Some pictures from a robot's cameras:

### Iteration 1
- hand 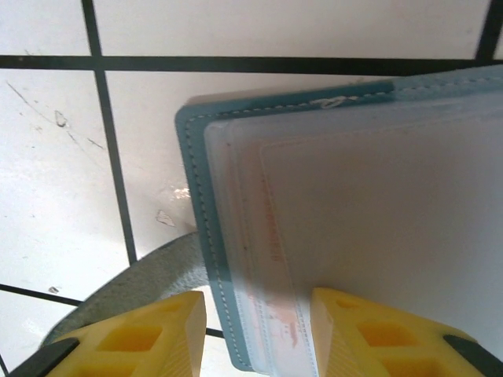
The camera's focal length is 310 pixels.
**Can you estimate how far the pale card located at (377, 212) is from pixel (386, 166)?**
0.012 meters

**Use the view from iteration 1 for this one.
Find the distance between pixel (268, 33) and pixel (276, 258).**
0.059 meters


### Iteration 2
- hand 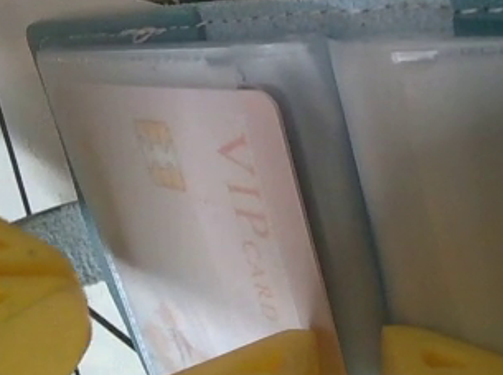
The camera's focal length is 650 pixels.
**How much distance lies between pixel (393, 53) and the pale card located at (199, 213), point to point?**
0.049 meters

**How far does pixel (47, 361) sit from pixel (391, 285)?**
0.058 meters

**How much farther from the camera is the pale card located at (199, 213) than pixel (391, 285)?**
0.022 meters

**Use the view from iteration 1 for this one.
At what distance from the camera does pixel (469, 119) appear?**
0.069 meters

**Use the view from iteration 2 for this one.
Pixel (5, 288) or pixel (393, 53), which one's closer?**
pixel (393, 53)

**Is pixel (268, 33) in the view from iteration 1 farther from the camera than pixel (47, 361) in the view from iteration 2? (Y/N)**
N

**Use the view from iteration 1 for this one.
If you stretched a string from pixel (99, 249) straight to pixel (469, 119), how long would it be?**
0.127 meters

